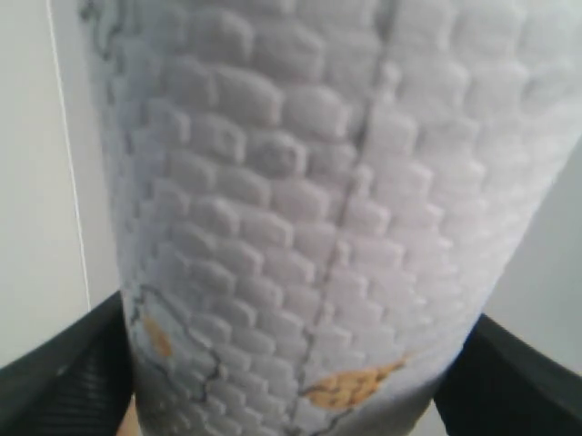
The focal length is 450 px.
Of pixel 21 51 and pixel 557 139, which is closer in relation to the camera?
pixel 557 139

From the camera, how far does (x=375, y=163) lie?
0.172 ft

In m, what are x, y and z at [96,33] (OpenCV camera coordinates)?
(-0.023, -0.020, 0.055)

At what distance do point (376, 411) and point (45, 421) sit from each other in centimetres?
4.9

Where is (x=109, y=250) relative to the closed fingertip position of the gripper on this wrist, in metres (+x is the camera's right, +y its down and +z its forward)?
(-0.339, 0.065, 0.730)

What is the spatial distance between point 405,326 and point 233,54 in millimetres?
47

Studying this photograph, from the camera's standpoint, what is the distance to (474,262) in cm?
6.5

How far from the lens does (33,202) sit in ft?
2.540

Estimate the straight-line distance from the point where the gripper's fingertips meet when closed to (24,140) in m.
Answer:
0.779

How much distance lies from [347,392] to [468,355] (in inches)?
1.12

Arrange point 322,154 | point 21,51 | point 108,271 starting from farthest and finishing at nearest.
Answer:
point 108,271 → point 21,51 → point 322,154

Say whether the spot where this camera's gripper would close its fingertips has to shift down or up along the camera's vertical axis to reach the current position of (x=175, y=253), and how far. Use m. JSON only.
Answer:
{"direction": "up", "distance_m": 0.024}

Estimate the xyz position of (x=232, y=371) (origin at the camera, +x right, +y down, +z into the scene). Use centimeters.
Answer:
(-0.9, 2.7, 7.2)

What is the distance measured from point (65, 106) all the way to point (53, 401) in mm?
843

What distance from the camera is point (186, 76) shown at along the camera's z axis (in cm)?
5.1

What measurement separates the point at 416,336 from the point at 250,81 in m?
0.047

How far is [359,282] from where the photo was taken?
62 millimetres

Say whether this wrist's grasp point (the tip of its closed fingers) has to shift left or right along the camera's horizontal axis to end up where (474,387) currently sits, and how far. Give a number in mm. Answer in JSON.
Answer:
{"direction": "right", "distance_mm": 35}

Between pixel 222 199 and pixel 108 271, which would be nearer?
pixel 222 199

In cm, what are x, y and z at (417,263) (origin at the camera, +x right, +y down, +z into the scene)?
(1.8, 0.9, 6.2)

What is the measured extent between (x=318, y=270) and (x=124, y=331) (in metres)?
0.052

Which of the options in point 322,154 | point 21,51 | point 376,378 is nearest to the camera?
point 322,154

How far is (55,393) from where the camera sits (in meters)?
0.069

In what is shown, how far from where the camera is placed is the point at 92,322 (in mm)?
85

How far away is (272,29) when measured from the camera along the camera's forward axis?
0.152ft

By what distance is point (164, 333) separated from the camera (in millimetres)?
73
